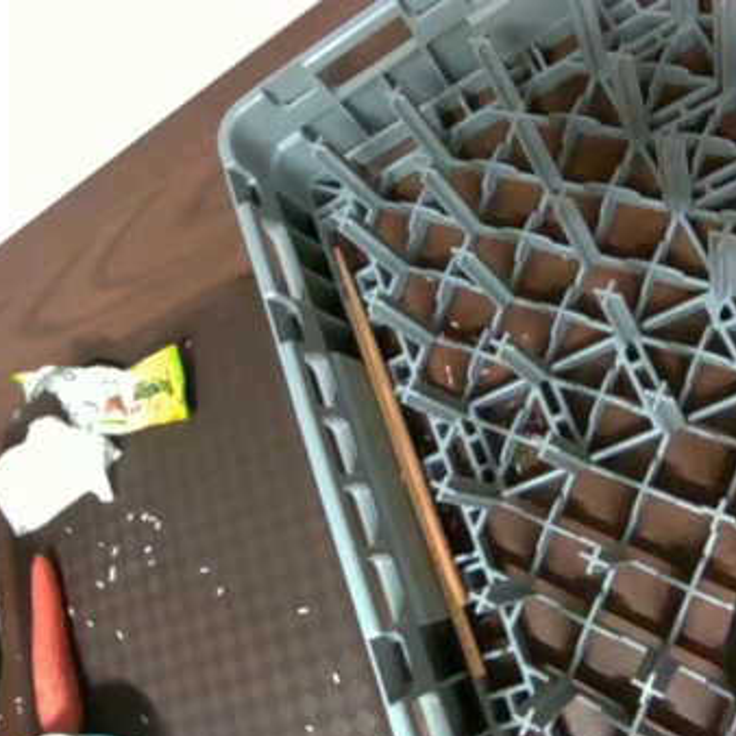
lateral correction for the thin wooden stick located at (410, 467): Right
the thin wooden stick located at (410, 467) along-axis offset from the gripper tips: 286 mm
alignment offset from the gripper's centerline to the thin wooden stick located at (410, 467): Right by 23 mm; down by 143 mm
